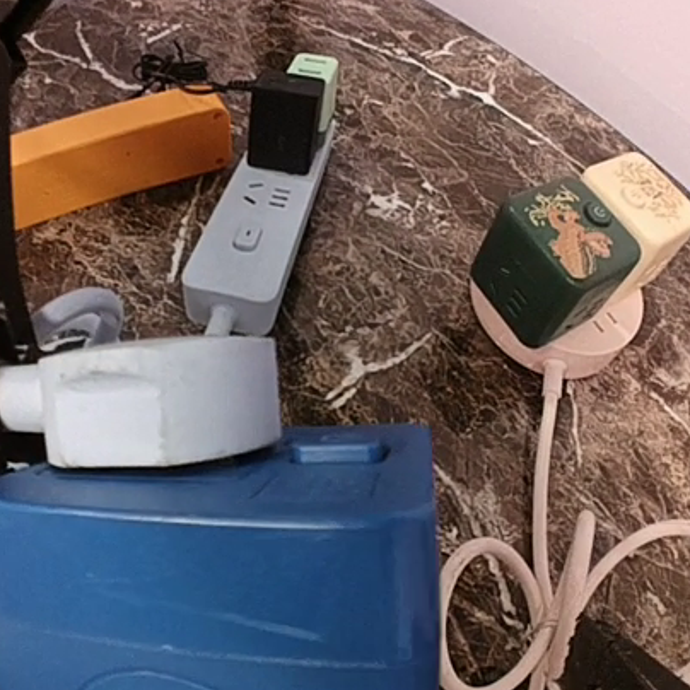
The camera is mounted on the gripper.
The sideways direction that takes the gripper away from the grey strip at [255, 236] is right.
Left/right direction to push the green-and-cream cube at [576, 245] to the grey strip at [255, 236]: left.
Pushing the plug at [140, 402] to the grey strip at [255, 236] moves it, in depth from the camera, farther
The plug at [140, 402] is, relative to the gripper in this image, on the left.
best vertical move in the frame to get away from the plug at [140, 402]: down
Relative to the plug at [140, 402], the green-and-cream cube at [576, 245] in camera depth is farther.
